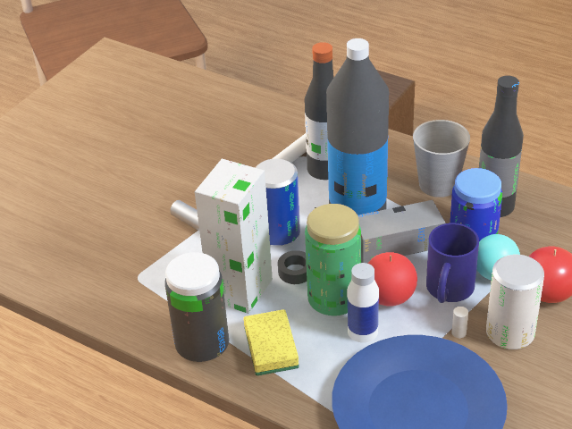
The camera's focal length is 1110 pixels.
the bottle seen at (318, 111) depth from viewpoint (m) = 1.7
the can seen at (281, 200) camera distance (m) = 1.6
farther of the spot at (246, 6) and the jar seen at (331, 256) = spot at (246, 6)
